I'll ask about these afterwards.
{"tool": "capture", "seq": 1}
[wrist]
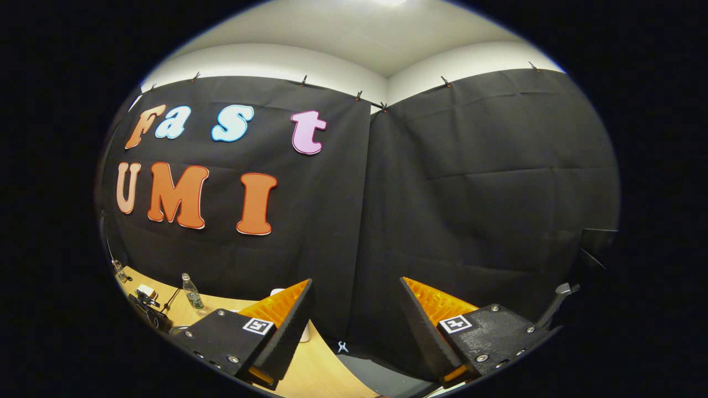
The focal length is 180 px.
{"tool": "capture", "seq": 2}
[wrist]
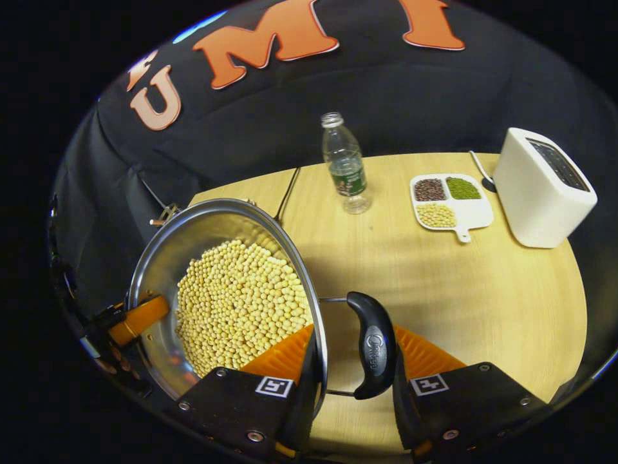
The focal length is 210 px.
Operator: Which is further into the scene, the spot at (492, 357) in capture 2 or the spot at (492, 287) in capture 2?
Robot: The spot at (492, 287) in capture 2
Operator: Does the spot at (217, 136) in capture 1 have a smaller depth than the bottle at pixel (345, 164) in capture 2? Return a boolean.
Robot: False
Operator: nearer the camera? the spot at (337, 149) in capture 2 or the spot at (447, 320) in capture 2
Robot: The spot at (447, 320) in capture 2
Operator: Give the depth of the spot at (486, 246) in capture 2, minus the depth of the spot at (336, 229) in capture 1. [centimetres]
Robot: -58.8 centimeters
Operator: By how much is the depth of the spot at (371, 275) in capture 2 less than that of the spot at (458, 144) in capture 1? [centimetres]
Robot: 23.0 centimeters
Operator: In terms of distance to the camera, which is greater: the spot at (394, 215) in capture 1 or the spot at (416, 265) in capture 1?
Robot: The spot at (394, 215) in capture 1
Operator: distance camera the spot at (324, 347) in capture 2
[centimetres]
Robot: About 10.1 centimeters
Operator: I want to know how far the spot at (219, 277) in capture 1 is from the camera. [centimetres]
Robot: About 56.0 centimeters
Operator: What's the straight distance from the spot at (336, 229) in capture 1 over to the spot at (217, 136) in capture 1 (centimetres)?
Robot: About 74.3 centimeters
